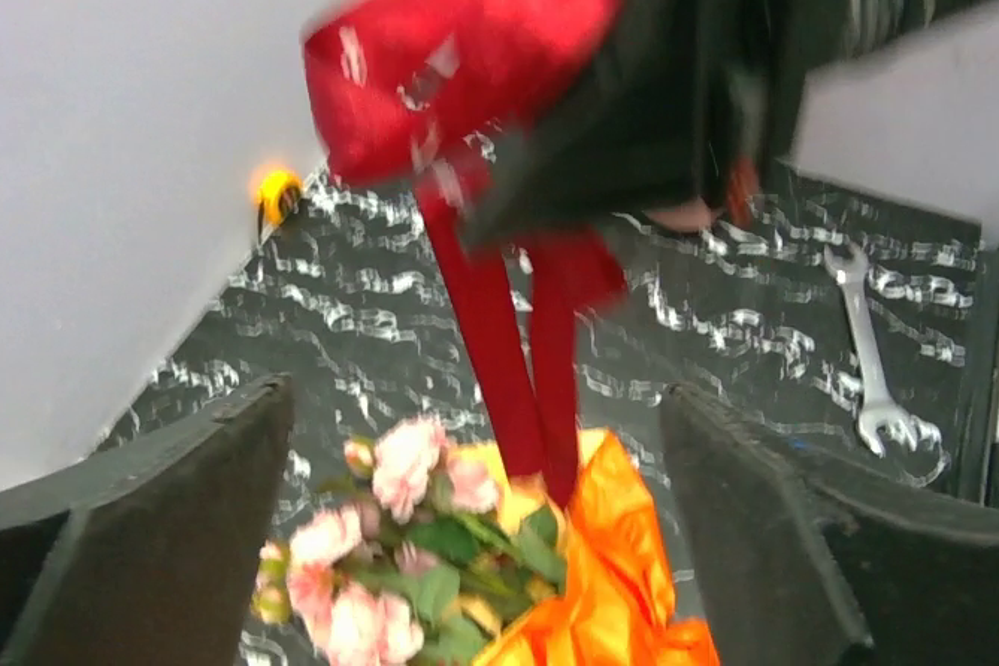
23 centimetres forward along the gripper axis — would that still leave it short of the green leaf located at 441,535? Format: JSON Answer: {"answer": false}
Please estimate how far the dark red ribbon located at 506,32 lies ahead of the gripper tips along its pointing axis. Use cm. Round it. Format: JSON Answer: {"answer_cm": 6}
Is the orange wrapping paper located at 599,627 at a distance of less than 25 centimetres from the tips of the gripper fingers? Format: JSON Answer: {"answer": false}
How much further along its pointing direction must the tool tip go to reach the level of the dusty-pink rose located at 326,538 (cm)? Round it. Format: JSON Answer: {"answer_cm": 8}
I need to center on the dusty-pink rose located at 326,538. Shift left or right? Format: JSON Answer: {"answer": "left"}
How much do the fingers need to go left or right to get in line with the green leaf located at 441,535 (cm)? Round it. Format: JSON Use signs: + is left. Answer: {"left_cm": 3}
